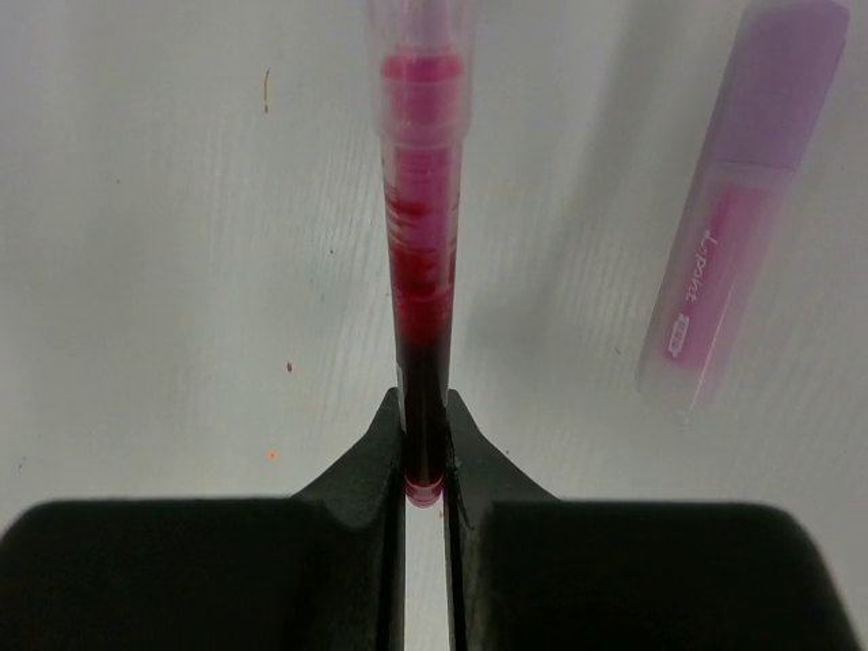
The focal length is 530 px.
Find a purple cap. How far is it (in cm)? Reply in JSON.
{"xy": [788, 54], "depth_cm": 13.5}
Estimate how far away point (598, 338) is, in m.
0.179
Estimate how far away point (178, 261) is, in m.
0.198
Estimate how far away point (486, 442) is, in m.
0.103
